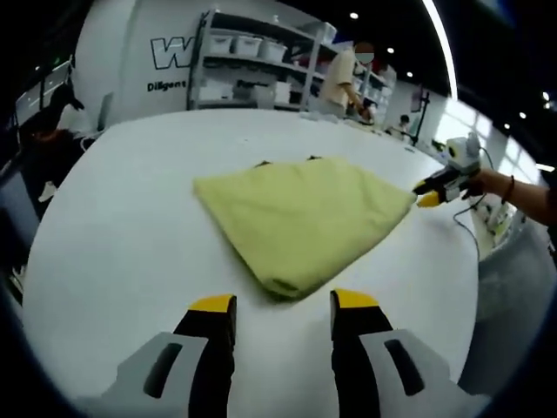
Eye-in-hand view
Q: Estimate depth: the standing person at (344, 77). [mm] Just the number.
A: 1197
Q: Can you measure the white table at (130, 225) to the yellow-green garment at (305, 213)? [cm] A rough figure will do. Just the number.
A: 21
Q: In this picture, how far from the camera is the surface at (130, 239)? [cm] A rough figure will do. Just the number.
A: 14
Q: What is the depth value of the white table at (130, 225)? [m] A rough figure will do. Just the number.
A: 0.16
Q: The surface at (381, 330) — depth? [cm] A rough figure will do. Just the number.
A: 6
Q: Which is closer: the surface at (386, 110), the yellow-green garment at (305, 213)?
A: yellow-green garment at (305, 213)
